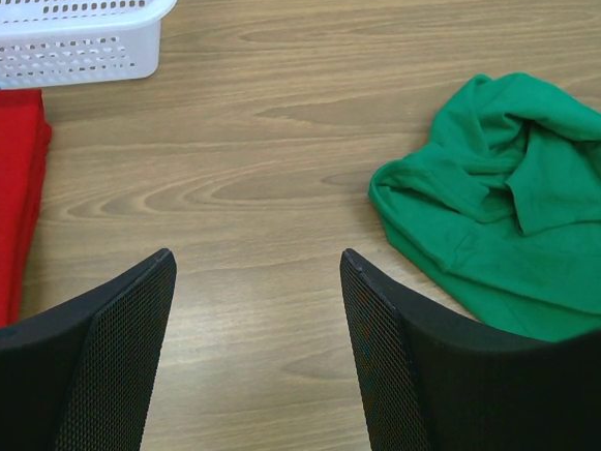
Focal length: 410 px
Need depth of the green cloth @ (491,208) from the camera. I need it in centimetres.
33.5
Forward distance along the gripper's pointing direction, fingertips to the white basket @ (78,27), in centimetres?
19.0
Looking at the image, how far left or right of the fingertips is the white basket, in centimetres?
12.7 left
What is the lateral distance, with direction, from the gripper tips to the green cloth, in centimetres?
18.9 right
